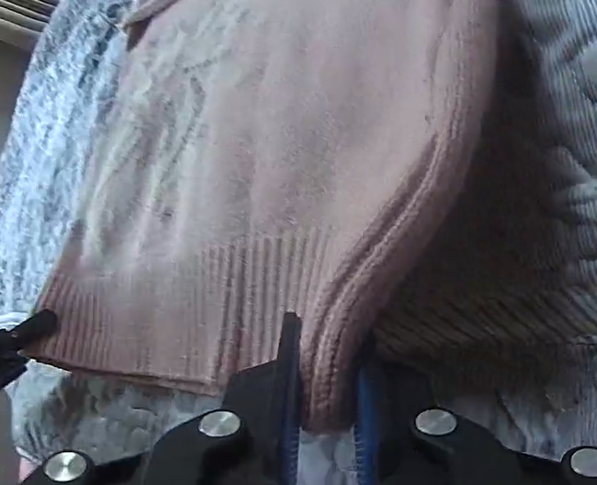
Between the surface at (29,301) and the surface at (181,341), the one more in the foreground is the surface at (181,341).
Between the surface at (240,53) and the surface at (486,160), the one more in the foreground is the surface at (486,160).
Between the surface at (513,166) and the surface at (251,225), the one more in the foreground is the surface at (513,166).
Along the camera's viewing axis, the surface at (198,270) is 28.1 centimetres out.
